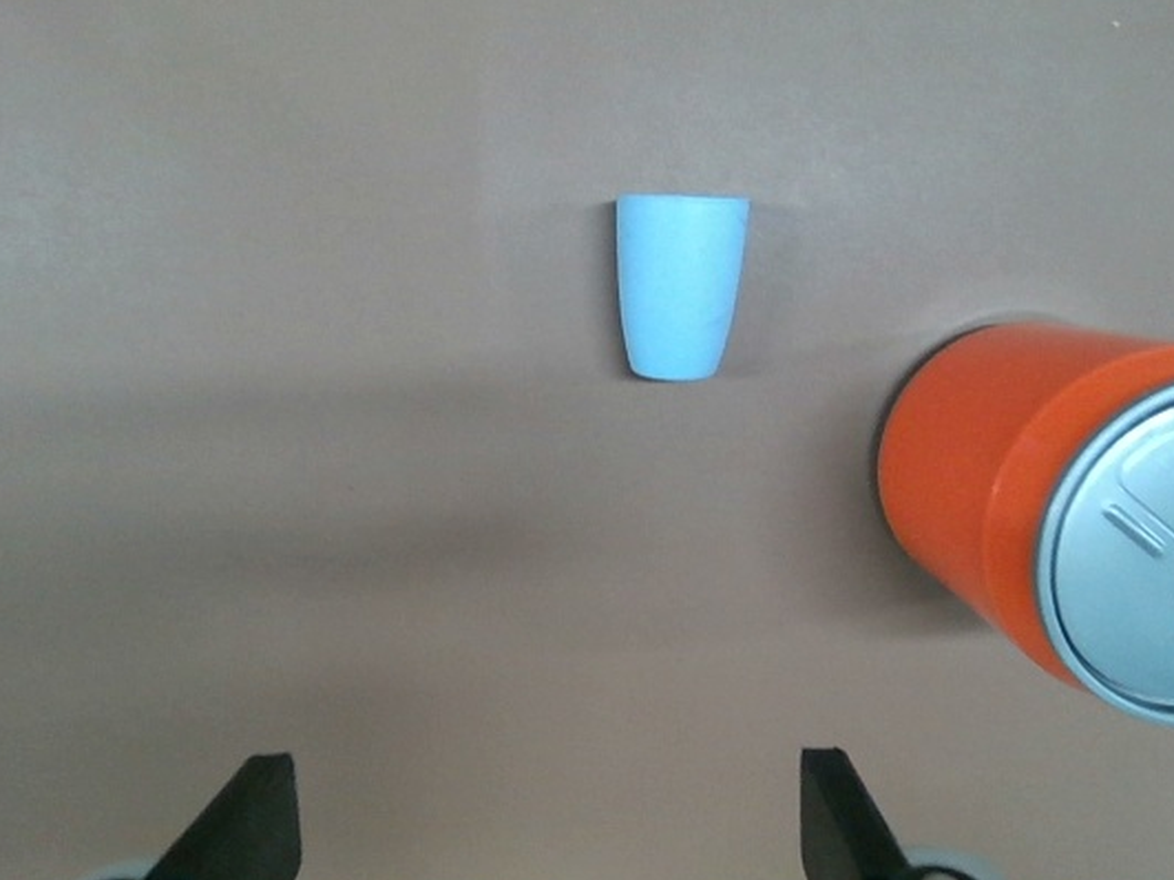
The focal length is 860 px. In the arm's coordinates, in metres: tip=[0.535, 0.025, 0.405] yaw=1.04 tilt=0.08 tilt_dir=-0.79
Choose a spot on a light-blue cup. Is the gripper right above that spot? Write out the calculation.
Light-blue cup: at (677, 239)
Going straight down, the gripper lands at: (597, 421)
Offset right in the image ~ 0.047 m
Offset up in the image ~ 0.113 m
Image right, in the arm's axes = (cos(yaw), sin(yaw)) = (cos(1.04), sin(1.04)) = (0.506, 0.862)
Image up, in the arm's axes = (-sin(yaw), cos(yaw)) = (-0.862, 0.506)
Move = offset right * image right + offset up * image up = 0.047 * (0.506, 0.862) + 0.113 * (-0.862, 0.506) = (-0.074, 0.098) m
Goal = tip + move = (0.535, 0.025) + (-0.074, 0.098) = (0.461, 0.123) m
Distance to move = sqrt((-0.074)**2 + 0.098**2) = 0.123 m
Lined up (within 0.02 m)? 0.123 >= 0.02, so no
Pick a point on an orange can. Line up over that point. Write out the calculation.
Orange can: at (1099, 487)
Going straight down, the gripper lands at: (597, 421)
Offset right in the image ~ 0.224 m
Offset up in the image ~ 0.002 m
Image right, in the arm's axes = (cos(yaw), sin(yaw)) = (cos(1.04), sin(1.04)) = (0.506, 0.862)
Image up, in the arm's axes = (-sin(yaw), cos(yaw)) = (-0.862, 0.506)
Move = offset right * image right + offset up * image up = 0.224 * (0.506, 0.862) + 0.002 * (-0.862, 0.506) = (0.112, 0.194) m
Goal = tip + move = (0.535, 0.025) + (0.112, 0.194) = (0.647, 0.219) m
Distance to move = sqrt(0.112**2 + 0.194**2) = 0.224 m
Lined up already (within 0.02 m)? 0.224 >= 0.02, so no
